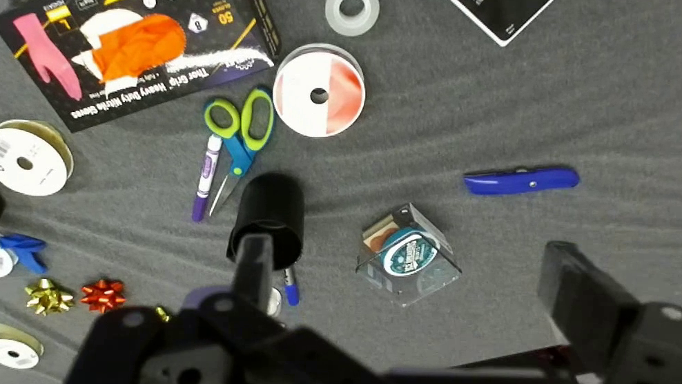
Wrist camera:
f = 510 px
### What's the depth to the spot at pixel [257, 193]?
61.2 centimeters

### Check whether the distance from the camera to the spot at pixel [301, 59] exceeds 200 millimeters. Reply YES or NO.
YES

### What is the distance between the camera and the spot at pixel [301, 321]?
82.6 centimeters

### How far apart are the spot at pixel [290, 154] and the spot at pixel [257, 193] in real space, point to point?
6.3 centimeters

